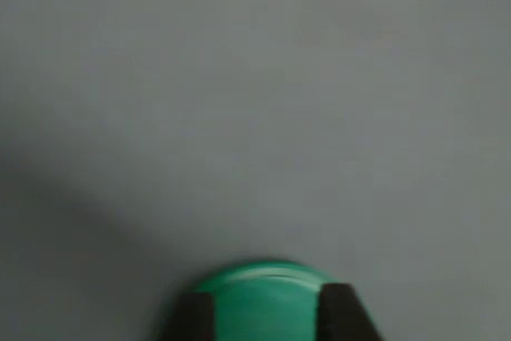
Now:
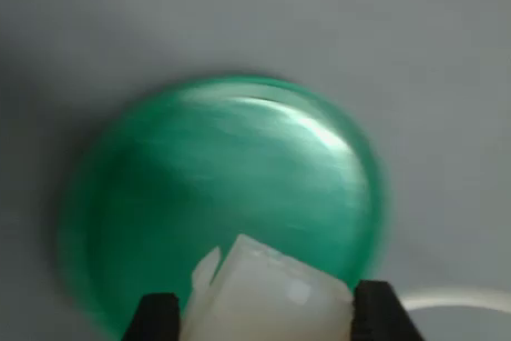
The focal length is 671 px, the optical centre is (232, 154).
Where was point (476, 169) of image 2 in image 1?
[462, 311]
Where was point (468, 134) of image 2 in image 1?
[452, 286]
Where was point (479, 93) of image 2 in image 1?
[455, 257]
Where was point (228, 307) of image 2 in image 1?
out of view
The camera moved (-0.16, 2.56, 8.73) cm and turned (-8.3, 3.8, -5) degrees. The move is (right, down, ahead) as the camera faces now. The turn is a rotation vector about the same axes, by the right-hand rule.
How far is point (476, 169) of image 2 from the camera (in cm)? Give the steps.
Same point in image 1: (462, 311)
Lens distortion: small
With the camera's turn undone = (462, 311) rotated by (8.3, -3.8, 5) degrees = (399, 226)
Shift in x = 399 − 476 = -77 px
Pixels from centre = 399 − 232 = 167 px
Depth = (focal length × move right − pixels from centre × move ahead) / shift = (671 × (-0.16) − 167 × 8.73) / (-77) = (-107.36 − 1457.91) / (-77) = -1565.27 / (-77) = 20.3 cm
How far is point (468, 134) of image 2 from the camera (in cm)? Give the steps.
Same point in image 1: (452, 286)
Lens distortion: small
With the camera's turn undone = (452, 286) rotated by (8.3, -3.8, 5) degrees = (392, 202)
Shift in x = 392 − 468 = -76 px
Pixels from centre = 392 − 232 = 160 px
Depth = (focal length × move right − pixels from centre × move ahead) / shift = (671 × (-0.16) − 160 × 8.73) / (-76) = (-107.36 − 1396.8) / (-76) = -1504.16 / (-76) = 19.8 cm
